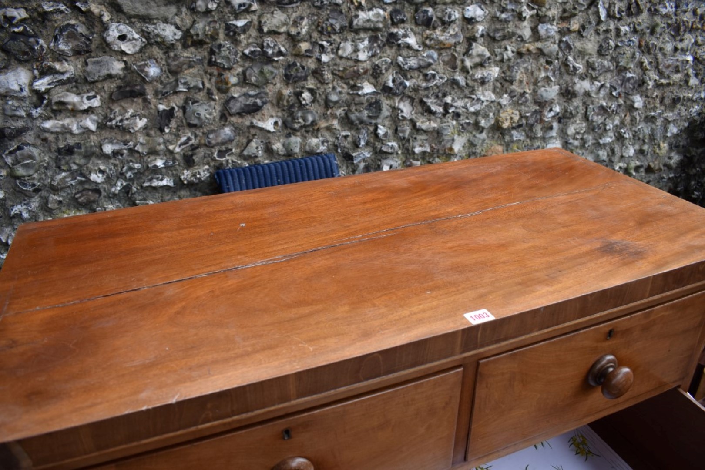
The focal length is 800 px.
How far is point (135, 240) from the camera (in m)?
1.33
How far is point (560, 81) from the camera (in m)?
2.33
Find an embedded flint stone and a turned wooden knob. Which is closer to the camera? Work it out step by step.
Embedded flint stone: pixel (70, 125), depth ≈ 173.3 cm
Turned wooden knob: pixel (610, 377), depth ≈ 129.3 cm
Comparison: 129.3 < 173.3
Closer: turned wooden knob
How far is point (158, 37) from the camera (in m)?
1.75
